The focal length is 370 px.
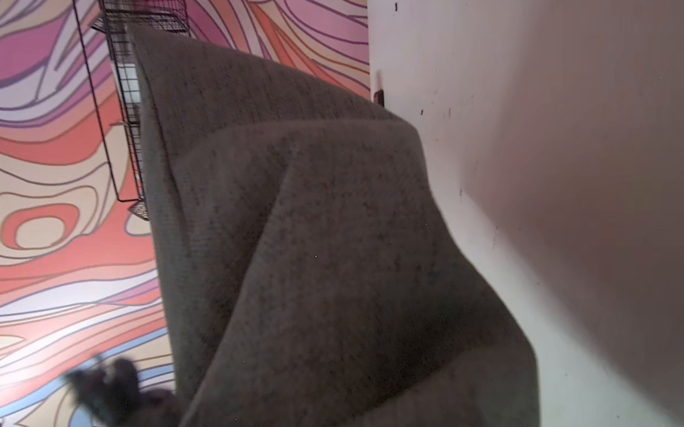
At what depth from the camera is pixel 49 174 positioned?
0.63 meters

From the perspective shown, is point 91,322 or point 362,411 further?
point 91,322

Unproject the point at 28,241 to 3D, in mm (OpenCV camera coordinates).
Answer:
(-536, 45, 648)

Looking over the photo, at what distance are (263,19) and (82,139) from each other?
0.35 metres

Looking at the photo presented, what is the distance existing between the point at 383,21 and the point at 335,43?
0.559 ft

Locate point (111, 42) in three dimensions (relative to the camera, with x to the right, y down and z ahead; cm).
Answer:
(-33.8, -23.5, 56.1)

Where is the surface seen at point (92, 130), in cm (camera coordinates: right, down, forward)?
(-40.8, -12.6, 62.3)

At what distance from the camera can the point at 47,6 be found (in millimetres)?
581

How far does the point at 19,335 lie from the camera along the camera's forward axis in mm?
682

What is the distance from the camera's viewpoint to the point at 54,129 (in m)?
0.62

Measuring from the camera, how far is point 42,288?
0.67 m

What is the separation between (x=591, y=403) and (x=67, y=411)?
2.953ft

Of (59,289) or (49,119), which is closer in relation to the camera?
(49,119)

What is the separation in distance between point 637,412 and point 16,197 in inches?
32.53

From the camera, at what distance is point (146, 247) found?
2.206 ft

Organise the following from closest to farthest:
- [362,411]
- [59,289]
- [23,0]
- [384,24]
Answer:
1. [362,411]
2. [384,24]
3. [23,0]
4. [59,289]

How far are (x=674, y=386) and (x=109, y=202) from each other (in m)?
0.74

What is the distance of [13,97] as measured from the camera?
1.972 ft

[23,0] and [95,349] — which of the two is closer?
[23,0]

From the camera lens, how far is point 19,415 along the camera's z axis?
709mm

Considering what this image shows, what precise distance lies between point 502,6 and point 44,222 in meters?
0.75

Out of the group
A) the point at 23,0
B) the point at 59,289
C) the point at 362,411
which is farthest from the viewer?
the point at 59,289

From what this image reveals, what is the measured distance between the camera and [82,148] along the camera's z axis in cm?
62.7
